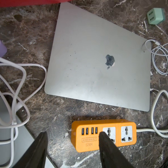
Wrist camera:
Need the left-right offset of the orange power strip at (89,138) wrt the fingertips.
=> Right: 3.5 cm
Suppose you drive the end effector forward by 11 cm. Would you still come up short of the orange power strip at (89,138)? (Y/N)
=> N
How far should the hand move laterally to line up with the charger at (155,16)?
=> Right: 27.7 cm
